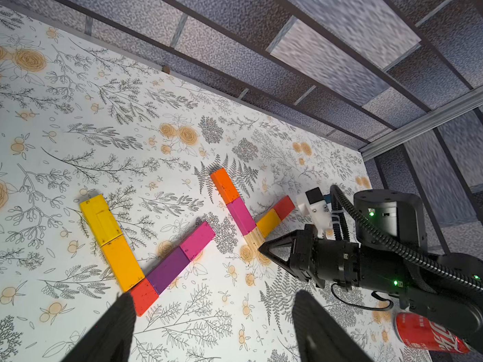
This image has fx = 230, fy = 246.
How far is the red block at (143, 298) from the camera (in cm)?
27.4
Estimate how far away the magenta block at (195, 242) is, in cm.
35.1
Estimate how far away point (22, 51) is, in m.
0.347
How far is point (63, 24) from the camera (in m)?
0.423
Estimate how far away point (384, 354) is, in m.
0.485
